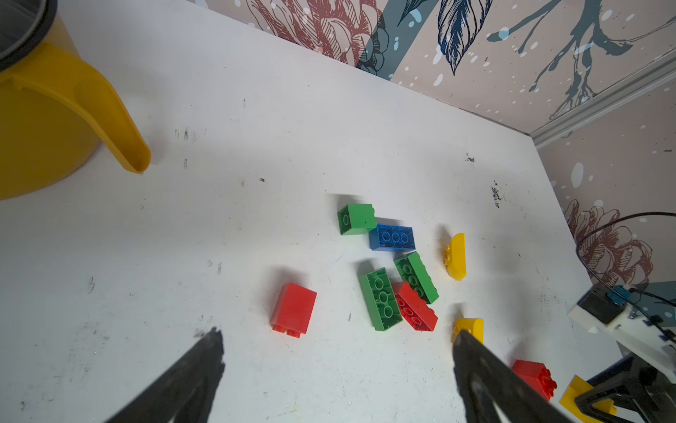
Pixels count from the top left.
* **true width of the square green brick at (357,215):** 48 millimeters
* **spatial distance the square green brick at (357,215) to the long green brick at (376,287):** 90 millimeters
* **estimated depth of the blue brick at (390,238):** 333 millimeters
